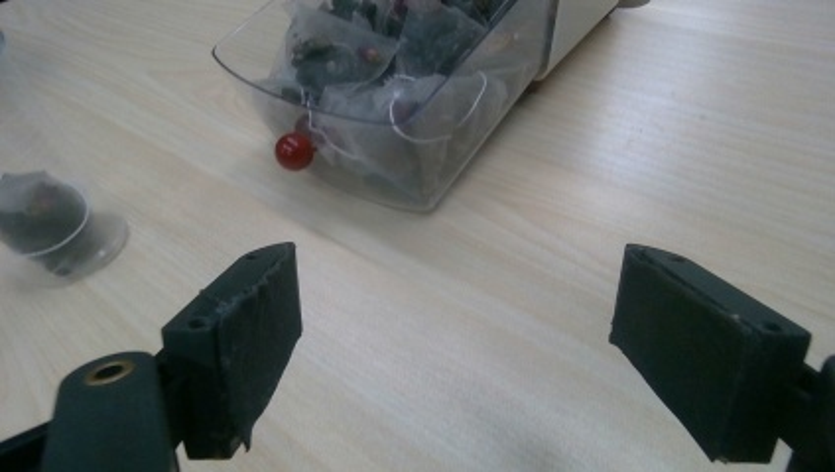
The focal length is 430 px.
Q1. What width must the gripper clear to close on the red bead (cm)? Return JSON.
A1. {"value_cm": 1.6}

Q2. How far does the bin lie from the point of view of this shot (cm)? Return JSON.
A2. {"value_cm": 17.8}

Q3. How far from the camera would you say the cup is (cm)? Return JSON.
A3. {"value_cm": 18.3}

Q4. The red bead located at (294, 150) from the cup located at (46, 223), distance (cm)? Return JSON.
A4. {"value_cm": 11.0}

